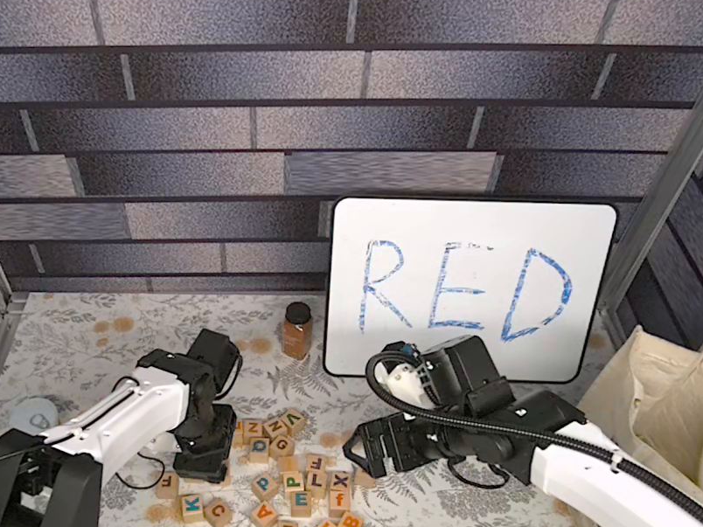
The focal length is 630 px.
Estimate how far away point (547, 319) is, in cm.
99.2
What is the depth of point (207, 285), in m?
1.267
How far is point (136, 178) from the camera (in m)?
1.079
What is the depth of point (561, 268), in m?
0.961
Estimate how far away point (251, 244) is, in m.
1.188
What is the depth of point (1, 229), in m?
1.153
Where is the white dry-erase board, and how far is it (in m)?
(529, 277), 0.966 m
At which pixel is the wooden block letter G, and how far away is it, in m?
(218, 512), 0.921 m
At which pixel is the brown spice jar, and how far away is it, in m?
(298, 329), 1.079 m
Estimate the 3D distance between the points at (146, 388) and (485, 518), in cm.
57.8
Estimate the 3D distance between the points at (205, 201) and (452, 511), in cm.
66.2
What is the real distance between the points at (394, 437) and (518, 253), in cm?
40.2
